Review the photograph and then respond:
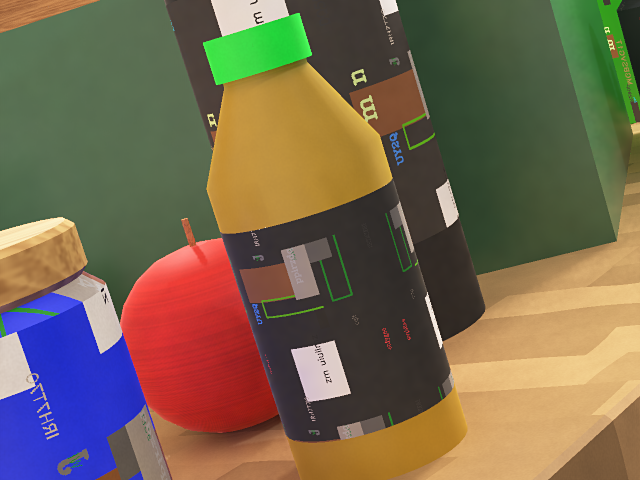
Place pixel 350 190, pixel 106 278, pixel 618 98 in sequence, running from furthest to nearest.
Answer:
pixel 618 98
pixel 106 278
pixel 350 190

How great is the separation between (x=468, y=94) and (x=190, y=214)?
145 mm

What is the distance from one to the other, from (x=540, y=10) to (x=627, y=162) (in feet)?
0.702

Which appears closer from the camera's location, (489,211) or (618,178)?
(489,211)

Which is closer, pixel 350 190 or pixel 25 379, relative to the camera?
pixel 25 379

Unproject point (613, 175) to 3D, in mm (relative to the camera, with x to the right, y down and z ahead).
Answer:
(144, -32, 683)

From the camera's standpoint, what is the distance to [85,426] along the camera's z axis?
0.353 m

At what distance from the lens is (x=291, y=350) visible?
15.96 inches

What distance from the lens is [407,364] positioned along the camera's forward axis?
40.6 cm

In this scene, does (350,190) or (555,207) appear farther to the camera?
(555,207)

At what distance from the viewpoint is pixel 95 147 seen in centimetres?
66.5

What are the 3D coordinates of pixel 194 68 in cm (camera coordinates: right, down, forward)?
(-4.9, -6.7, 53.9)

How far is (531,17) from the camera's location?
1.975 feet

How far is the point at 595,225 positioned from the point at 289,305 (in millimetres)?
253

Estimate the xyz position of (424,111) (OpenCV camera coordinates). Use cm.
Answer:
(4.1, -5.1, 54.9)

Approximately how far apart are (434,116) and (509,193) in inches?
1.90

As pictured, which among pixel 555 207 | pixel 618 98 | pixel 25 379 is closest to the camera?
pixel 25 379

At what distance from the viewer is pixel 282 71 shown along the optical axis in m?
0.403

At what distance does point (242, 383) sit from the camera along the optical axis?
47.5cm

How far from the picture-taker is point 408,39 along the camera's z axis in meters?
0.617

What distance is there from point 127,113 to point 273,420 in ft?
0.693

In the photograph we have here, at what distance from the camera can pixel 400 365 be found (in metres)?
0.404

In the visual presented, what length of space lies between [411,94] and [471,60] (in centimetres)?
8.2
